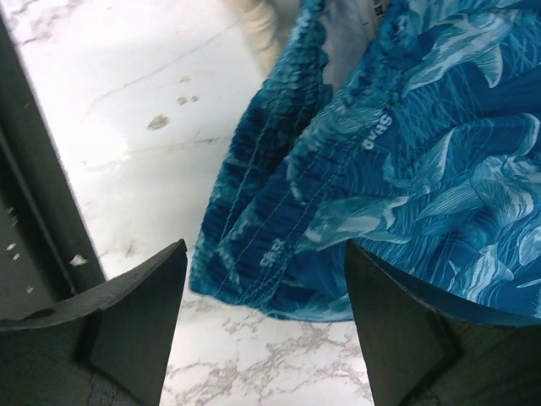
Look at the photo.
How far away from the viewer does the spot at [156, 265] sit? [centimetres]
11.2 centimetres or so.
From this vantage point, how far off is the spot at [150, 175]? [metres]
About 0.162 metres.
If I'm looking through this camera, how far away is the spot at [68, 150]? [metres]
The depth is 0.149 metres.
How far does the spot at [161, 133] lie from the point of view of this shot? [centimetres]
Close to 15.5 centimetres.
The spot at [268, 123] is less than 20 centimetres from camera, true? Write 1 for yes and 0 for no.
1
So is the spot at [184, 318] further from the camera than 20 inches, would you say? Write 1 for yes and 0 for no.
0
